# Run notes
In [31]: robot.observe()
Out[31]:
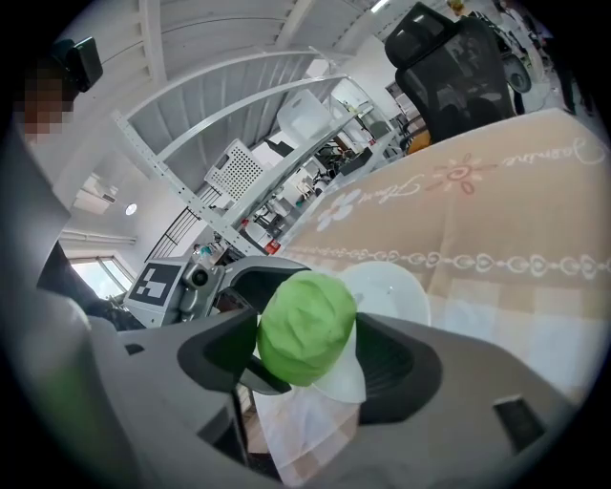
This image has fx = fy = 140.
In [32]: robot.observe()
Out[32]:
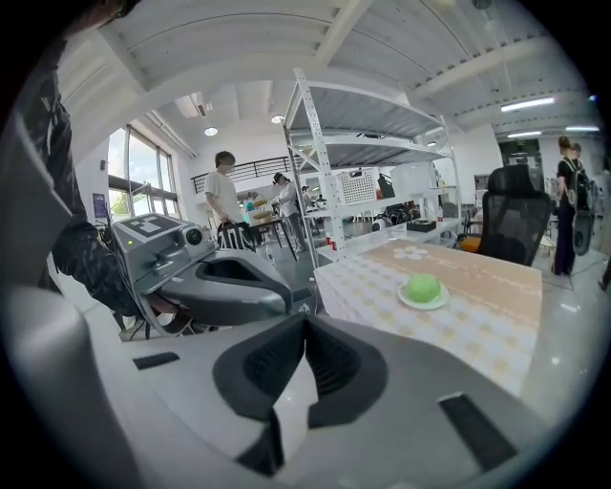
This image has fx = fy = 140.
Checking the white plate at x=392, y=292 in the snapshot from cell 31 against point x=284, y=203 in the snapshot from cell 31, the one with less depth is the white plate at x=392, y=292 in the snapshot from cell 31.
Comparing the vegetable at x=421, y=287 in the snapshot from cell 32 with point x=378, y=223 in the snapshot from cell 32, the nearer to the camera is the vegetable at x=421, y=287 in the snapshot from cell 32.
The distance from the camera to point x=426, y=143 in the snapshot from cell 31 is 796mm.
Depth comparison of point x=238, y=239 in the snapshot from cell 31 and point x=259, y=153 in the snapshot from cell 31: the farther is point x=259, y=153 in the snapshot from cell 31.
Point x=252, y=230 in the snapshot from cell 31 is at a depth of 845mm.
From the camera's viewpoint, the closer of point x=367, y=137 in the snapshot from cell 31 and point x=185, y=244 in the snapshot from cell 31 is point x=367, y=137 in the snapshot from cell 31.
